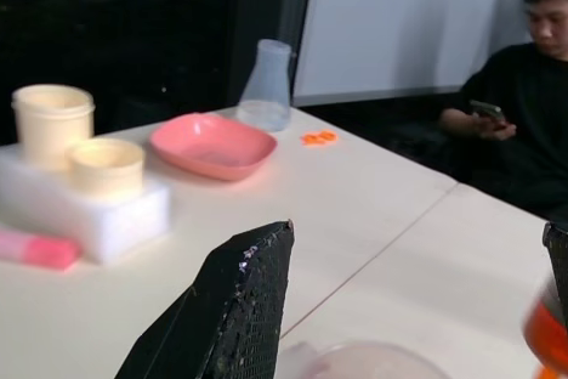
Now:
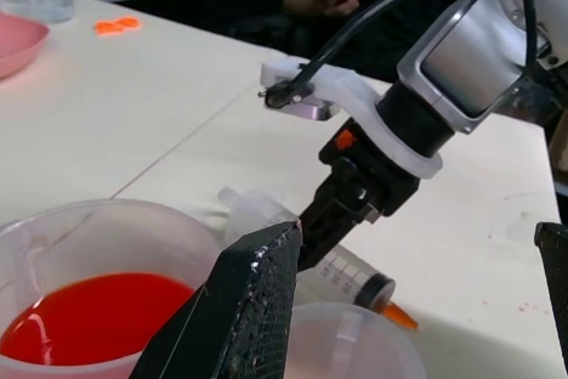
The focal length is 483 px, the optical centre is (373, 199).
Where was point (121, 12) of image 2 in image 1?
[323, 126]
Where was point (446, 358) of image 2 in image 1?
out of view
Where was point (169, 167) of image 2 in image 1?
[363, 283]
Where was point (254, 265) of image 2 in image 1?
on the gripper
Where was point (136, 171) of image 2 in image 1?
[338, 283]
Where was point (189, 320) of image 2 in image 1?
on the gripper
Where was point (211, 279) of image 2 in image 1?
on the gripper
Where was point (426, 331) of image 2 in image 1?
out of view
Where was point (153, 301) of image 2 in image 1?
out of view
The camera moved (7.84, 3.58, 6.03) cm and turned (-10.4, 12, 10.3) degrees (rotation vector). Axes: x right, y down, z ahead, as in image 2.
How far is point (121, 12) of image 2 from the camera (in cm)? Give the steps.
Match in image 1: (323, 126)
Lens distortion: small
Corrected for the turn = (323, 126) rotated by (10.4, -12, -10.3) degrees = (190, 48)
Parallax in x = 190 − 121 = 69 px
Pixels from centre = 190 − 373 = -183 px
Depth = (focal length × move right − pixels from centre × move ahead) / parallax = (483 × 7.84 − (-183) × 6.03) / 69 = (3786.72 − (-1103.49)) / 69 = 4890.21 / 69 = 70.9 cm
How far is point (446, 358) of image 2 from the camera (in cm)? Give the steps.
Match in image 1: out of view, so can't triangulate
Depth ≈ 32.1 cm
